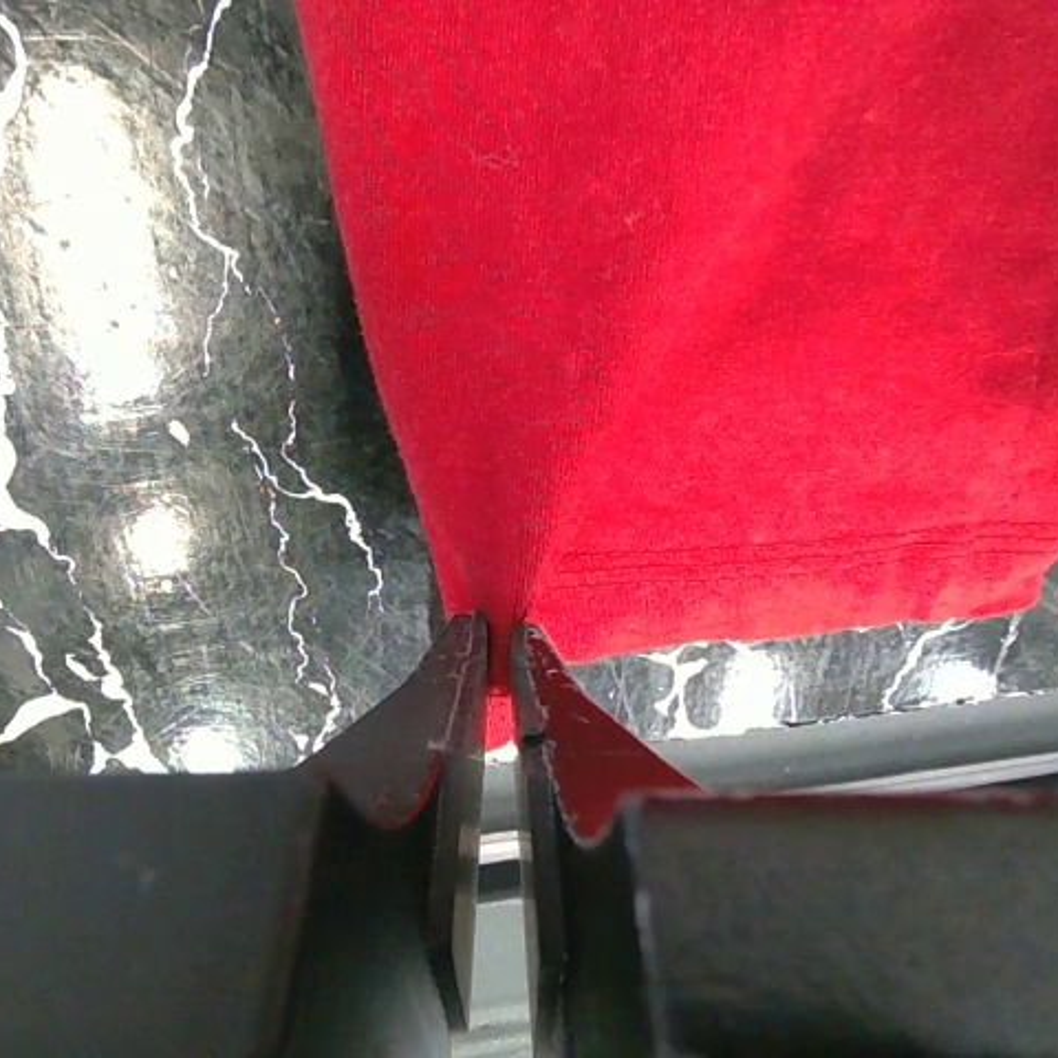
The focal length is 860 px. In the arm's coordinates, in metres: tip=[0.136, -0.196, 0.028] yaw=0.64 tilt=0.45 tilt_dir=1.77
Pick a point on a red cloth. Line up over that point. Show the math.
Red cloth: at (768, 307)
Where the gripper would land: (499, 648)
Gap right in the picture: about 0.045 m
Gap up in the picture: about 0.056 m
Picture right, in the arm's axes = (cos(yaw), sin(yaw)) = (cos(0.64), sin(0.64)) = (0.802, 0.597)
Picture up, in the arm's axes = (-sin(yaw), cos(yaw)) = (-0.597, 0.802)
Move = gap right * picture right + gap up * picture up = 0.045 * (0.802, 0.597) + 0.056 * (-0.597, 0.802) = (0.003, 0.072) m
Target = tip + move = (0.136, -0.196) + (0.003, 0.072) = (0.139, -0.124) m
Length of the move = sqrt(0.003^2 + 0.072^2) = 0.072 m
Lined up to begin with (within 0.02 m)? 0.072 >= 0.02, so no
